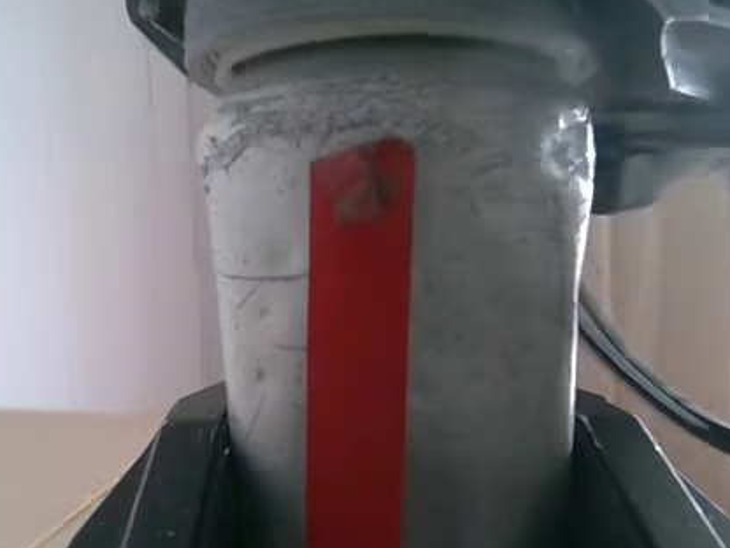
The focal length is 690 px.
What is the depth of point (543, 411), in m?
0.068
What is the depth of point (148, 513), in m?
0.065
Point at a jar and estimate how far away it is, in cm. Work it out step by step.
Pixel: (386, 466)
Opposite edges: (224, 356), (575, 341)
Size in the image = √((575 - 224)² + (356 - 341)²) = 351 px
Real size ≈ 3.6 cm
Distance from the camera = focal length × real size / size in the image = 690 × 3.6 / 351 = 7.1 cm
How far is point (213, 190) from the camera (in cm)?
7.0
